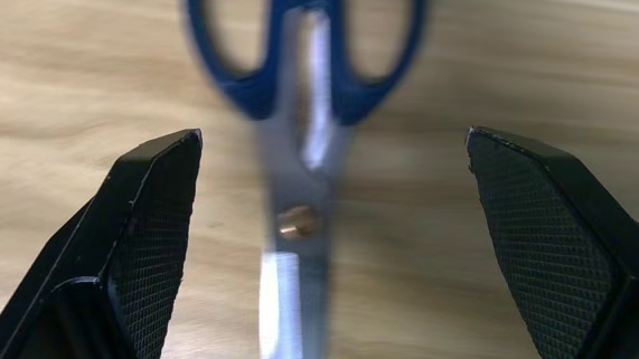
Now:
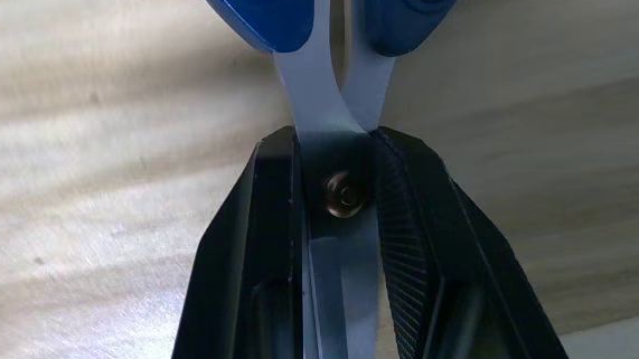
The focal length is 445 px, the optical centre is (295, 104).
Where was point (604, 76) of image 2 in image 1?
out of view
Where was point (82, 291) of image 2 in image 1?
[211, 254]
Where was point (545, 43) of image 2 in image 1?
[620, 186]
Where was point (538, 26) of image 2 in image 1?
[618, 172]
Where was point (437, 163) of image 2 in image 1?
on the gripper
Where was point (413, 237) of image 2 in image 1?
on the gripper
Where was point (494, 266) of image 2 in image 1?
on the gripper
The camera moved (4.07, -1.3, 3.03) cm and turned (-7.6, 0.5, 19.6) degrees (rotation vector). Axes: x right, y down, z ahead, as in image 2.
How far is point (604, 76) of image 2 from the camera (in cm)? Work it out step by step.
In image 1: out of view, so can't triangulate
Depth by eye ≈ 11.8 cm
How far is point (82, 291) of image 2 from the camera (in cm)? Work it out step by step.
In image 1: (211, 254)
Lens distortion: small
With the camera's turn undone = (211, 254) rotated by (7.6, -0.5, -19.6) degrees = (254, 211)
Disparity in x = 254 - 82 = 172 px
Pixels from centre = 254 - 295 = -41 px
Depth = (focal length · move right - pixels from centre · move ahead) / disparity = (445 · 4.07 - (-41) · 3.03) / 172 = (1811.15 - (-124.23)) / 172 = 1935.38 / 172 = 11.3 cm
